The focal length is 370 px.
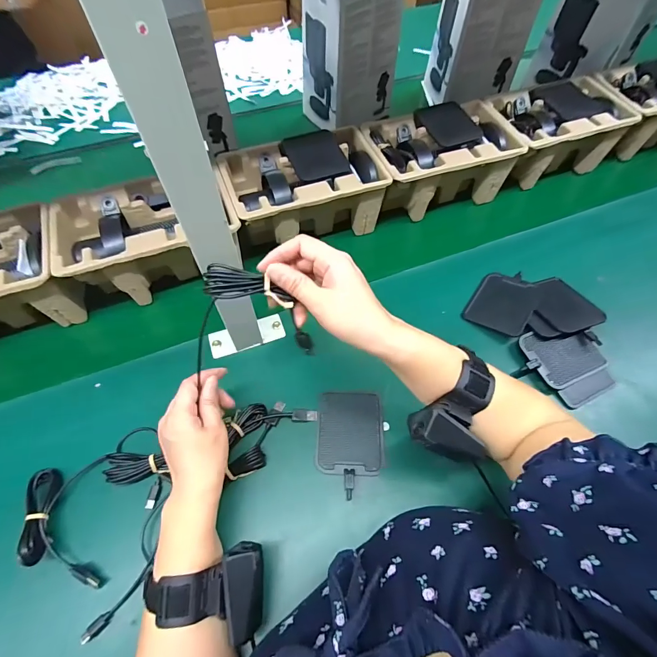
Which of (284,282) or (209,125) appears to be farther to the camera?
(209,125)

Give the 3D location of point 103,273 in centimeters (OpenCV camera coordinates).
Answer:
(-28.1, -6.8, 45.8)

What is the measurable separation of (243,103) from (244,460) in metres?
0.758

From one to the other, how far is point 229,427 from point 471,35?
80.7 cm

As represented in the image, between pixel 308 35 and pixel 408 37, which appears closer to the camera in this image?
pixel 308 35

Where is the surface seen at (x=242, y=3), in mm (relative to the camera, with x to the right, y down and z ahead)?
(-373, -1405, 1586)

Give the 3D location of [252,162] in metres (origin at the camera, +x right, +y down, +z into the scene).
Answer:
(-0.115, -0.249, 0.552)

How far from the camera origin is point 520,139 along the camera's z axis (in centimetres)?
56.7

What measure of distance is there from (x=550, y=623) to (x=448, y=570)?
62 mm

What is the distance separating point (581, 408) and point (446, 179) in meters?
0.395

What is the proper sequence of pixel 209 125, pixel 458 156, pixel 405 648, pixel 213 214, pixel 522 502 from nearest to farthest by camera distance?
1. pixel 405 648
2. pixel 522 502
3. pixel 213 214
4. pixel 458 156
5. pixel 209 125

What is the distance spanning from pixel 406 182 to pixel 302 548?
19.32 inches

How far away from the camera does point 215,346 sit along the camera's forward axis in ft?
1.607

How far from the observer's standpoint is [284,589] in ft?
1.188

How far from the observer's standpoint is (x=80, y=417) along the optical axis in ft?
1.591

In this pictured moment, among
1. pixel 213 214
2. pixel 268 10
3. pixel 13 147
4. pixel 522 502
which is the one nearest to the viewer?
pixel 522 502

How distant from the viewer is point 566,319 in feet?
1.639

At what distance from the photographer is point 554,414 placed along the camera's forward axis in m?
0.333

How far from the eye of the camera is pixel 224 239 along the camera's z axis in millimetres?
319

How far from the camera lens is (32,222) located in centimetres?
48.5

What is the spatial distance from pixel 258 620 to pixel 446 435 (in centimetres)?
22.7

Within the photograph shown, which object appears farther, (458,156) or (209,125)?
(209,125)

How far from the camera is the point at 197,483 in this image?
32.9 cm
